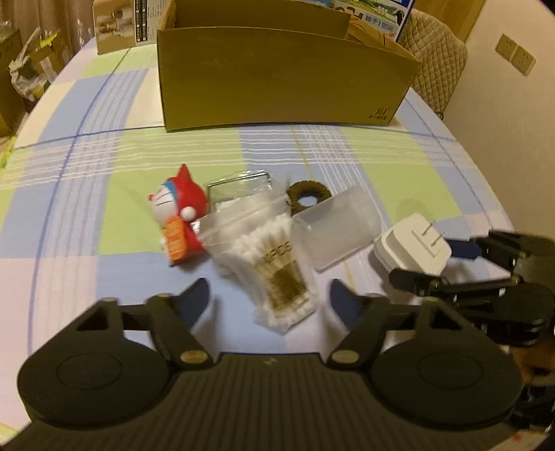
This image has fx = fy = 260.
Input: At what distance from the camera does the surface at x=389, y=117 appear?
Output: Its depth is about 352 mm.
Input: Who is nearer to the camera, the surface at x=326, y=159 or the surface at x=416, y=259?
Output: The surface at x=416, y=259 is nearer.
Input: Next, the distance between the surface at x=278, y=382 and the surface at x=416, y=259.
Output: Straight line: 169 mm.
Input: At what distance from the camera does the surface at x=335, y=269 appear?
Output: About 219 mm from the camera.
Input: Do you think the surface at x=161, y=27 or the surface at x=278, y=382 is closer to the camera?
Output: Pretty sure it's the surface at x=278, y=382.
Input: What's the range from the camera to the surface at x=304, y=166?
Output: Approximately 284 mm.
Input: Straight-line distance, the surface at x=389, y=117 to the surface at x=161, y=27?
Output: roughly 337 mm
